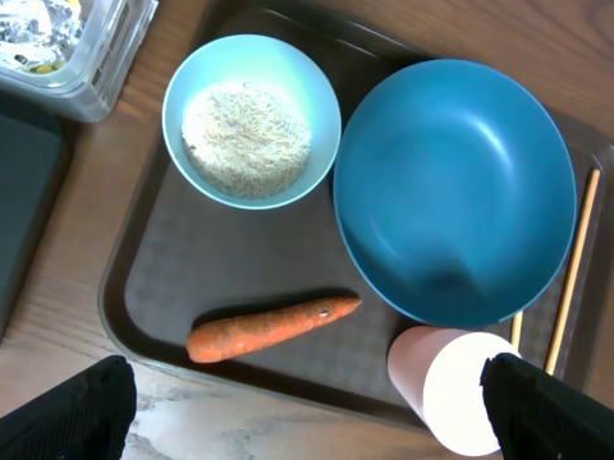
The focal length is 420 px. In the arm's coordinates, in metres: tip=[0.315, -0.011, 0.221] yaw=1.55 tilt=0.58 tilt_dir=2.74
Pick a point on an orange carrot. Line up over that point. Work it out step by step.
Orange carrot: at (230, 337)
Going straight down, the gripper lands at: (234, 297)
Error right in the image ≈ -0.003 m
Error up in the image ≈ -0.025 m
Image right, in the arm's axes = (cos(yaw), sin(yaw)) = (cos(1.55), sin(1.55)) = (0.021, 1.000)
Image up, in the arm's axes = (-sin(yaw), cos(yaw)) = (-1.000, 0.021)
Move = error right × image right + error up × image up = -0.003 × (0.021, 1.000) + (-0.025) × (-1.000, 0.021) = (0.025, -0.004) m
Goal = tip + move = (0.315, -0.011) + (0.025, -0.004) = (0.340, -0.015) m
Length of the move = √(0.025² + (-0.004)²) = 0.025 m
Already lined up (within 0.02 m)? 0.025 ≥ 0.02, so no
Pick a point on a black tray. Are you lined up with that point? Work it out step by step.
Black tray: at (198, 268)
Going straight down, the gripper lands at: (234, 297)
Error right in the image ≈ -0.026 m
Error up in the image ≈ 0.021 m
Image right, in the arm's axes = (cos(yaw), sin(yaw)) = (cos(1.55), sin(1.55)) = (0.021, 1.000)
Image up, in the arm's axes = (-sin(yaw), cos(yaw)) = (-1.000, 0.021)
Move = error right × image right + error up × image up = -0.026 × (0.021, 1.000) + 0.021 × (-1.000, 0.021) = (-0.022, -0.026) m
Goal = tip + move = (0.315, -0.011) + (-0.022, -0.026) = (0.293, -0.037) m
Length of the move = √((-0.022)² + (-0.026)²) = 0.034 m
Lined up (within 0.02 m)? 0.034 ≥ 0.02, so no
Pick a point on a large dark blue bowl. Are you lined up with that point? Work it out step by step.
Large dark blue bowl: at (454, 184)
Going straight down, the gripper lands at: (234, 297)
Error right in the image ≈ 0.184 m
Error up in the image ≈ 0.095 m
Image right, in the arm's axes = (cos(yaw), sin(yaw)) = (cos(1.55), sin(1.55)) = (0.021, 1.000)
Image up, in the arm's axes = (-sin(yaw), cos(yaw)) = (-1.000, 0.021)
Move = error right × image right + error up × image up = 0.184 × (0.021, 1.000) + 0.095 × (-1.000, 0.021) = (-0.091, 0.186) m
Goal = tip + move = (0.315, -0.011) + (-0.091, 0.186) = (0.224, 0.175) m
Length of the move = √((-0.091)² + 0.186²) = 0.207 m
Lined up (within 0.02 m)? 0.207 ≥ 0.02, so no
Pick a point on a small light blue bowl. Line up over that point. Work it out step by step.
Small light blue bowl: at (242, 58)
Going straight down, the gripper lands at: (234, 297)
Error right in the image ≈ -0.001 m
Error up in the image ≈ 0.171 m
Image right, in the arm's axes = (cos(yaw), sin(yaw)) = (cos(1.55), sin(1.55)) = (0.021, 1.000)
Image up, in the arm's axes = (-sin(yaw), cos(yaw)) = (-1.000, 0.021)
Move = error right × image right + error up × image up = -0.001 × (0.021, 1.000) + 0.171 × (-1.000, 0.021) = (-0.171, 0.003) m
Goal = tip + move = (0.315, -0.011) + (-0.171, 0.003) = (0.144, -0.008) m
Length of the move = √((-0.171)² + 0.003²) = 0.171 m
Already lined up (within 0.02 m)? 0.171 ≥ 0.02, so no
